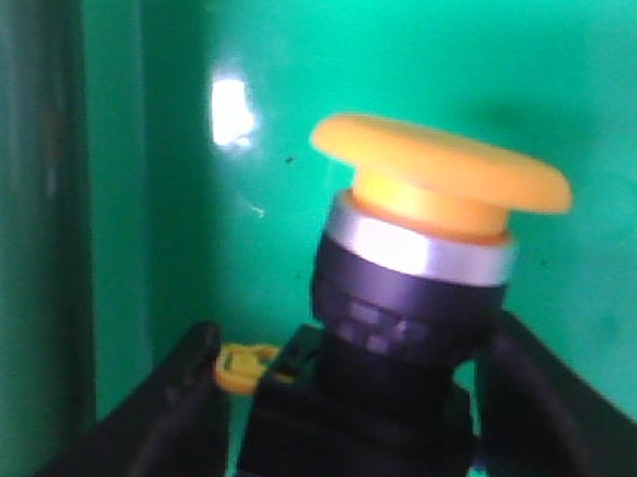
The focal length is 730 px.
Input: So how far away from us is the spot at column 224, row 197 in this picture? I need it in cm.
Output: 17.3 centimetres.
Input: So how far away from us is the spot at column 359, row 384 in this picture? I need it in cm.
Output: 10.0 centimetres.
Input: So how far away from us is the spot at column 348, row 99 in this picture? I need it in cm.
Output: 16.9 centimetres.
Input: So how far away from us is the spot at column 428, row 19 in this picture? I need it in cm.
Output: 16.5 centimetres.
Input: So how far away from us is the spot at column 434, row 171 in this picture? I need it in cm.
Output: 9.7 centimetres.
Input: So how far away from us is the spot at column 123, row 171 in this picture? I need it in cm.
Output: 17.2 centimetres.
